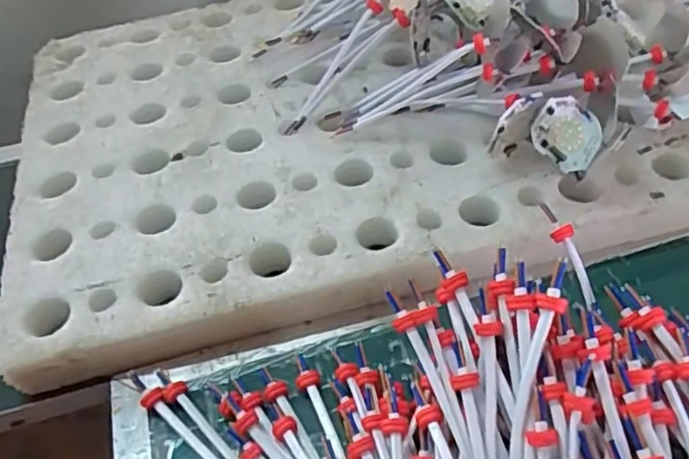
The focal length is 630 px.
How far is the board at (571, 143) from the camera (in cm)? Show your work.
Endpoints: (539, 110), (595, 158)
Actual size ≈ 4.9 cm
Apparent size = √((595 − 539)² + (158 − 110)²) = 74 px
Distance from the camera = focal length × actual size ÷ apparent size = 630 × 4.9 ÷ 74 = 41.7 cm
